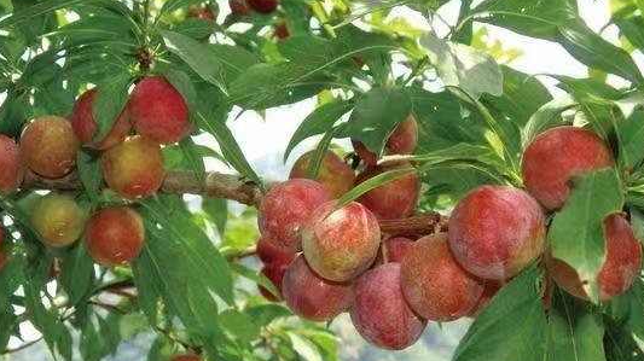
Pick the nearer of the ripe red fruit seen at <497, 232> and the spot at pixel <15, 147>.
Answer: the ripe red fruit seen at <497, 232>
Under 40 inches from the camera, the spot at pixel <596, 143>? True or false?
Answer: true
The spot at pixel <639, 227> — depth, in inches? Roughly is fine.
Answer: 26 inches
